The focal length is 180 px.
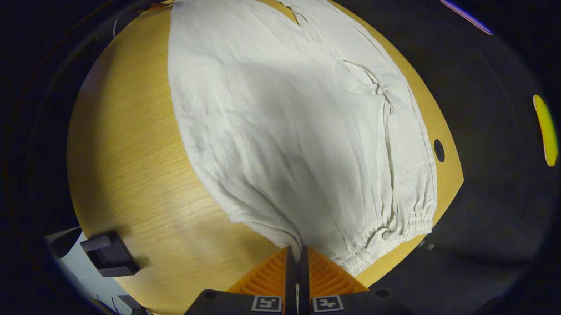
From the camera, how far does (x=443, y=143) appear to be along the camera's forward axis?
28.9cm

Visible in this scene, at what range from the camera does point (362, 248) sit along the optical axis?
6.19 inches

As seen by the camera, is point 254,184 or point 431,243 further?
point 431,243

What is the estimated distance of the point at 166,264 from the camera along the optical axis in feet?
0.376

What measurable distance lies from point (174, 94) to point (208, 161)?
9.4cm

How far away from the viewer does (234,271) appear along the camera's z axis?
5.15 inches

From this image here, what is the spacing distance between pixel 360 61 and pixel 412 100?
13.2 centimetres

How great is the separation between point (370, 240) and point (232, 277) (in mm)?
154

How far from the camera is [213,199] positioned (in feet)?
0.464

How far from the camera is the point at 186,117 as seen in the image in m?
0.150

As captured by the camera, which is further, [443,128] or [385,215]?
[443,128]

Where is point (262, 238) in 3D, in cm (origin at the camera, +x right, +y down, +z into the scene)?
(-1.7, 8.3, 14.6)

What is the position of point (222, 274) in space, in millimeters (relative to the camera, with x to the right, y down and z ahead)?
(-59, 123, 127)

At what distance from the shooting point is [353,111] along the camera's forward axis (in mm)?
198

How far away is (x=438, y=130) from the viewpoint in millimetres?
294

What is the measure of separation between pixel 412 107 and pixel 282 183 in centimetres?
28.6

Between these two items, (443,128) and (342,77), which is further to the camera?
(443,128)

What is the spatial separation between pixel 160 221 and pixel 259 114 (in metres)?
0.149

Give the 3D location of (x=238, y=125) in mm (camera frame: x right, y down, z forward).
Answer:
(-38, -34, 159)

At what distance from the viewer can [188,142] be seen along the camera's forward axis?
0.473ft

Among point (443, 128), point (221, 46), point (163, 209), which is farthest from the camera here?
point (443, 128)

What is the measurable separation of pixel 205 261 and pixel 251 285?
0.077 metres

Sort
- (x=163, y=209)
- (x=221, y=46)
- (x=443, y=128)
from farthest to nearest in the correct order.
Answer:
(x=443, y=128), (x=221, y=46), (x=163, y=209)
